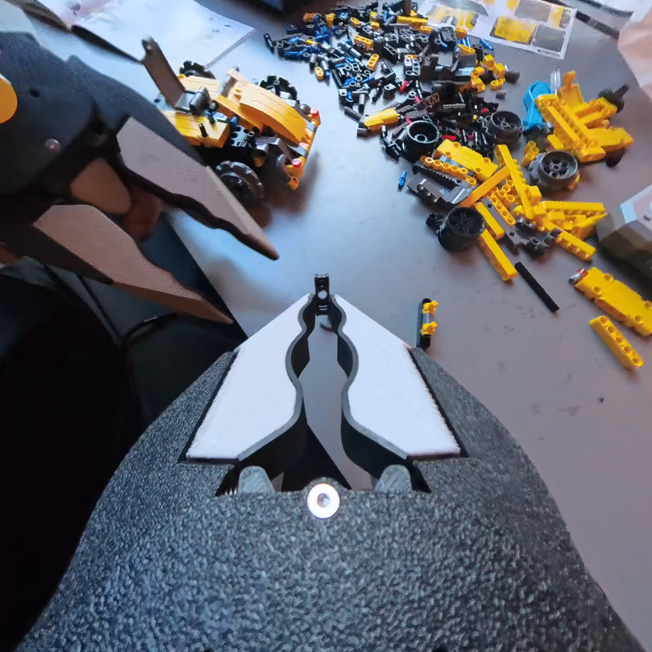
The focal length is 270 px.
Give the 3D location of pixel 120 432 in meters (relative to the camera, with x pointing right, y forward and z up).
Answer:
(-0.175, 0.233, -0.090)

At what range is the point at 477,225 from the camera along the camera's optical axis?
21.8 centimetres

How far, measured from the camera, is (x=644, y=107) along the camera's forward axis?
299 millimetres

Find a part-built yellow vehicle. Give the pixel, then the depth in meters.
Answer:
(247, 123), 0.213 meters

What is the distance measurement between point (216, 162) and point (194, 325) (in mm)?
166

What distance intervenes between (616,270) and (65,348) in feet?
1.484

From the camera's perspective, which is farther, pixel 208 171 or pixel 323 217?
pixel 323 217

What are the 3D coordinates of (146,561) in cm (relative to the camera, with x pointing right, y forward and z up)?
(-2.9, 4.4, -3.8)

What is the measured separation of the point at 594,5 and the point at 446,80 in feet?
1.050

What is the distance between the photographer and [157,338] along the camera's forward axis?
0.290 metres

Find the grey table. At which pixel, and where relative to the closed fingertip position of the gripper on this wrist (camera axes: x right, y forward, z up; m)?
(352, 229), offset (0.024, 0.084, 0.070)

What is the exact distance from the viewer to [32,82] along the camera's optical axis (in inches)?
4.98

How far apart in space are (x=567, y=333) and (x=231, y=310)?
254mm

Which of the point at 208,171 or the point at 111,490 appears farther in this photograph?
the point at 208,171

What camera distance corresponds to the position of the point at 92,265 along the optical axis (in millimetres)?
140

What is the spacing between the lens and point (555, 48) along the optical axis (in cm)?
33.7

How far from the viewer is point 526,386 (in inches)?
7.52

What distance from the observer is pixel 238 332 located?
308 mm

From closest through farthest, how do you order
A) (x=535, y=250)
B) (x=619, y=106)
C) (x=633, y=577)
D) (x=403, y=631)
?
1. (x=403, y=631)
2. (x=633, y=577)
3. (x=535, y=250)
4. (x=619, y=106)
